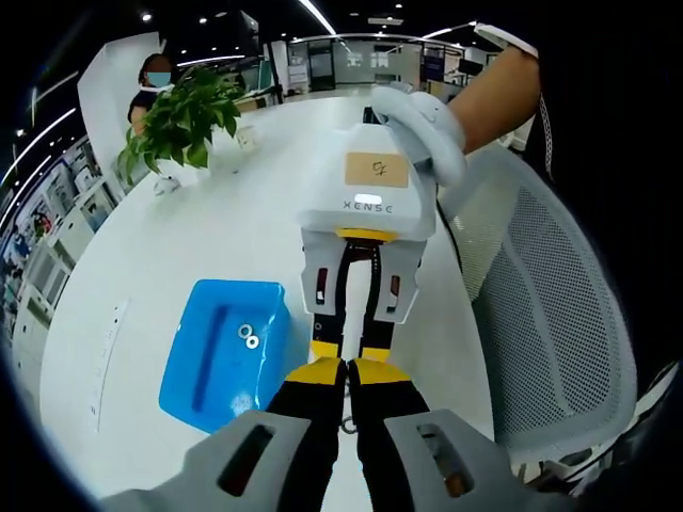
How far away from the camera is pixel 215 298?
0.250m

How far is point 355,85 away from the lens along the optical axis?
451.0 centimetres

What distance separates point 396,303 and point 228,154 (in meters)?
0.786

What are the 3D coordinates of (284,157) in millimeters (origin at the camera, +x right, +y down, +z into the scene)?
(-176, -280, 577)

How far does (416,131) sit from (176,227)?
0.521 m

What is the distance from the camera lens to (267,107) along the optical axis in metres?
1.327

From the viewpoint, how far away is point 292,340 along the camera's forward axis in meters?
0.238

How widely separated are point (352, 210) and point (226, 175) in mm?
604

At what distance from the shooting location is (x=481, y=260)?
31.2cm

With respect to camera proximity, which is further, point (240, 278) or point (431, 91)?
point (431, 91)

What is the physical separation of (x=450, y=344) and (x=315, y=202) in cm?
22.2

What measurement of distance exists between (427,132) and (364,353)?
0.148m

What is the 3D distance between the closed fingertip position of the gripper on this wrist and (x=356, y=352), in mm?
120

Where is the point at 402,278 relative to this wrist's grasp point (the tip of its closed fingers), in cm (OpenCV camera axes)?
(3.5, -4.3, 3.7)

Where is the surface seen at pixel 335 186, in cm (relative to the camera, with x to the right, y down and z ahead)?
(-0.5, -2.9, 8.9)

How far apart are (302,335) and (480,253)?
0.292 metres

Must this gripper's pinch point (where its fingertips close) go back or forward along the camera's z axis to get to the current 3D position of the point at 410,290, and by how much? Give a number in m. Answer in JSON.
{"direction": "forward", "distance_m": 0.038}

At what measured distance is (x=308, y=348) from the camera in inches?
9.13

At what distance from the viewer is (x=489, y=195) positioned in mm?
300

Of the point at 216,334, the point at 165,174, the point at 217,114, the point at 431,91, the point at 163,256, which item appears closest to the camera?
the point at 216,334

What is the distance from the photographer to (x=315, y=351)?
15.8cm

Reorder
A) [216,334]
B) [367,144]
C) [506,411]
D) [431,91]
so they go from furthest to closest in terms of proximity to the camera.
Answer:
[431,91], [216,334], [506,411], [367,144]

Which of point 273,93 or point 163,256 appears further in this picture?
point 273,93

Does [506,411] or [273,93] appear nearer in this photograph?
[506,411]

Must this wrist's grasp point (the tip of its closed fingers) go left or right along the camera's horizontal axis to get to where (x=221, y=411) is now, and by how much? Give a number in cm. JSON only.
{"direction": "left", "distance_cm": 14.0}

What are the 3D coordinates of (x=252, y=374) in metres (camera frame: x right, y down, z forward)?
(-0.103, 0.130, 0.207)

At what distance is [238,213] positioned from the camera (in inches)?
16.08
